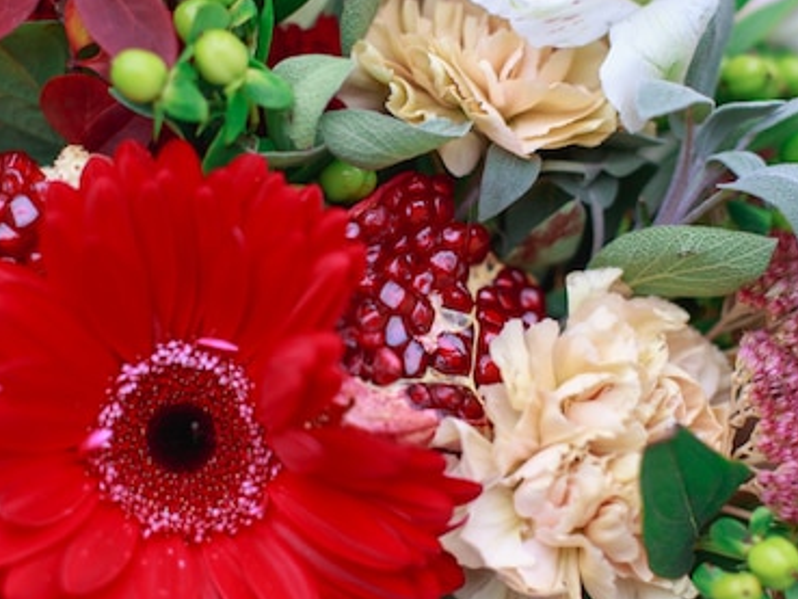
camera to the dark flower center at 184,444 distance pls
about 15.9 inches
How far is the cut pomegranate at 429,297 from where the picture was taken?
about 15.9 inches
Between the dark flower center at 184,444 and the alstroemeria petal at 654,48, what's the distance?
about 4.4 inches
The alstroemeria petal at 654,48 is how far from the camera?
about 16.1 inches
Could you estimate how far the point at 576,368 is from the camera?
about 15.8 inches
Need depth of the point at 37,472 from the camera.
about 15.0 inches
